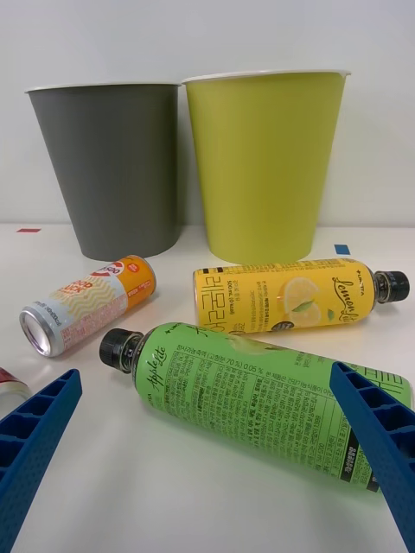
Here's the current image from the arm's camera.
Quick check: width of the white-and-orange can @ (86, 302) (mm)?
about 53 millimetres
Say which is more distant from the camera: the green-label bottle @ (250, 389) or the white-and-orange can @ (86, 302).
the white-and-orange can
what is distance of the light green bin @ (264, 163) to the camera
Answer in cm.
about 39.3 centimetres
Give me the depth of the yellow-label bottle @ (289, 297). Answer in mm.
about 298 millimetres
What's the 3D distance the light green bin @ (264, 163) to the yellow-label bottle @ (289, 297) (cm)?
about 17.8 centimetres
